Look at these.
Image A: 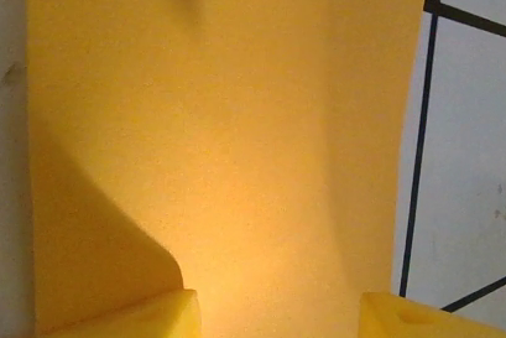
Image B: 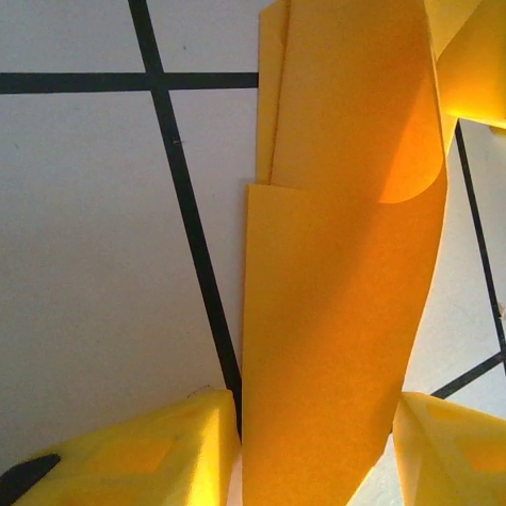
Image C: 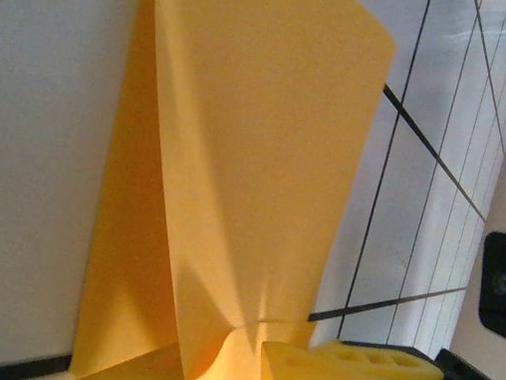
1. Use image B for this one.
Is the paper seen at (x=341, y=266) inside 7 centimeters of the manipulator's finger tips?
yes
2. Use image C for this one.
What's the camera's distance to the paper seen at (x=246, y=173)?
10.5 centimeters
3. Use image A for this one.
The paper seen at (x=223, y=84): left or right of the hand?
left
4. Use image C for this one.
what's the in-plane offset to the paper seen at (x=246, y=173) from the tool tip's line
0.4 centimeters to the right, 3.5 centimeters up
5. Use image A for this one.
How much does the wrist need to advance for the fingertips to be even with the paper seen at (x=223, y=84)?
1.9 centimeters
